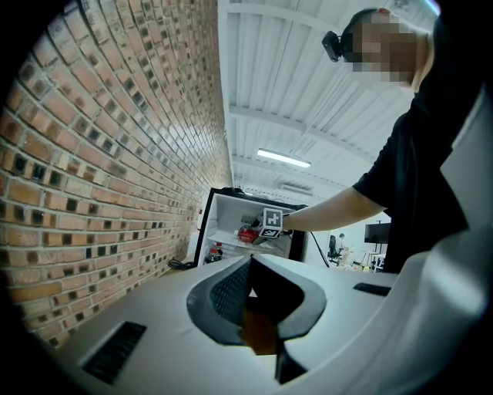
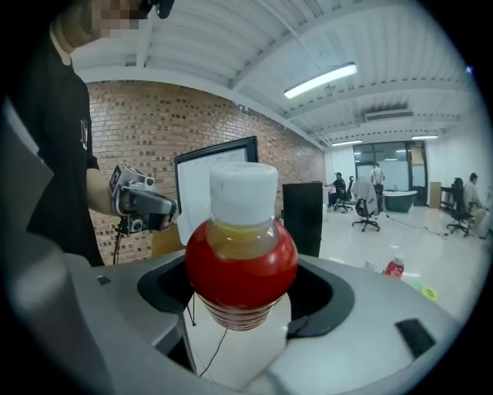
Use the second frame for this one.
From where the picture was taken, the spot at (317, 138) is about 3.92 m away.
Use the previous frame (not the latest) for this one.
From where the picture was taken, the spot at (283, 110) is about 1.69 m away.
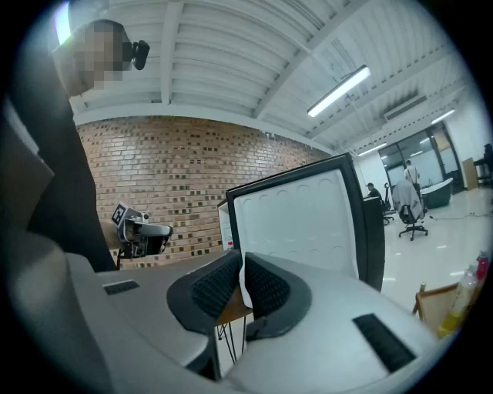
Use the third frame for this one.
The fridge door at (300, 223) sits 0.30 m from the camera.
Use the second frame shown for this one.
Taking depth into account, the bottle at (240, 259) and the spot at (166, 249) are 0.76 m apart.
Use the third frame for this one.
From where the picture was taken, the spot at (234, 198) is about 0.43 m away.
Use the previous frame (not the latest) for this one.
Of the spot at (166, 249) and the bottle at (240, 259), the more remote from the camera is the spot at (166, 249).
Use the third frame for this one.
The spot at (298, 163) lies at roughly 2.13 m from the camera.
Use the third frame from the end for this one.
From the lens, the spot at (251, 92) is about 1.49 m away.
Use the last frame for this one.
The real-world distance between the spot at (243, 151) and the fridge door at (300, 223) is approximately 1.47 m.
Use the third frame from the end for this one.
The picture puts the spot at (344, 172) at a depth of 2.90 m.
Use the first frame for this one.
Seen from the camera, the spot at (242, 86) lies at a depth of 1.42 m.
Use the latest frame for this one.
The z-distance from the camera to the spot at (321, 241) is 0.26 m.
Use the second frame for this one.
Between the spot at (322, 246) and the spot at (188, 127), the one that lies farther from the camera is the spot at (322, 246).
